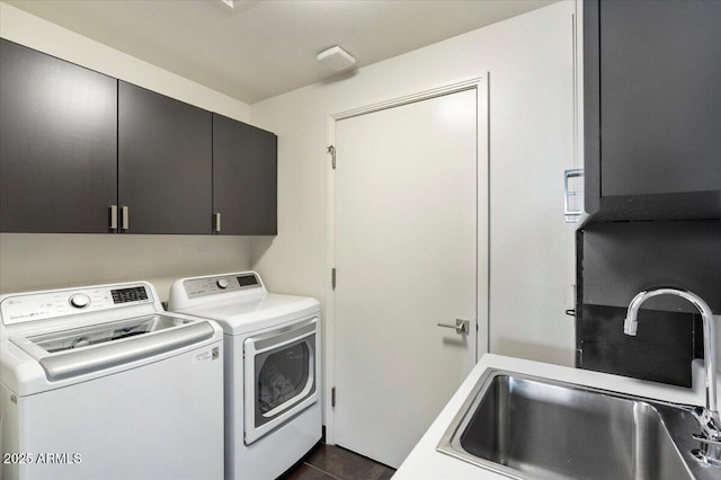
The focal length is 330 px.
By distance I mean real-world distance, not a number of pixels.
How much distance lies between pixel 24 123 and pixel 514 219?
218 centimetres

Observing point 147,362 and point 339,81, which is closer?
point 147,362

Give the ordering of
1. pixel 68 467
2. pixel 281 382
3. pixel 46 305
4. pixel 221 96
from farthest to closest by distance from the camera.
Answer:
pixel 221 96 > pixel 281 382 > pixel 46 305 > pixel 68 467

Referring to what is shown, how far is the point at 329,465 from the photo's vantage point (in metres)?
2.03

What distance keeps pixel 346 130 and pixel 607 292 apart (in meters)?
1.67

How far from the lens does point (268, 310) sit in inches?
73.7

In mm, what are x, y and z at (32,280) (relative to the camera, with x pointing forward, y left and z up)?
(1640, 1629, -198)

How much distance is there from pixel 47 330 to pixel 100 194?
2.07 ft

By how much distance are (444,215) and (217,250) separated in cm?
171

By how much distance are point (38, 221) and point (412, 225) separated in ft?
5.69

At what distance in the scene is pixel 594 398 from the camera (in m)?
1.08

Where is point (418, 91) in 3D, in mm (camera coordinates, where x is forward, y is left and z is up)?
(1895, -333, 849)

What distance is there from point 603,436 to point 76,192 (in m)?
2.26

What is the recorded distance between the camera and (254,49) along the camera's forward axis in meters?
1.91

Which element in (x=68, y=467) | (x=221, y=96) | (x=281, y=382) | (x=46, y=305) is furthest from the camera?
(x=221, y=96)

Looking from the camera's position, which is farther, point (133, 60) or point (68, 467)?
point (133, 60)

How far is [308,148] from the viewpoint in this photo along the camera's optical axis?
2359mm

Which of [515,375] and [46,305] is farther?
[46,305]

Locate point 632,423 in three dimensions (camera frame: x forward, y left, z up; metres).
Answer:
(1.03, -0.85, -0.57)

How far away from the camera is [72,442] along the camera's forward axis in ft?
3.64

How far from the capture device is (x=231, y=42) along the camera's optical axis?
1838mm

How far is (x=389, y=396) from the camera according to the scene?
2.01m

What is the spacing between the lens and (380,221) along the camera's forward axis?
2.04 m
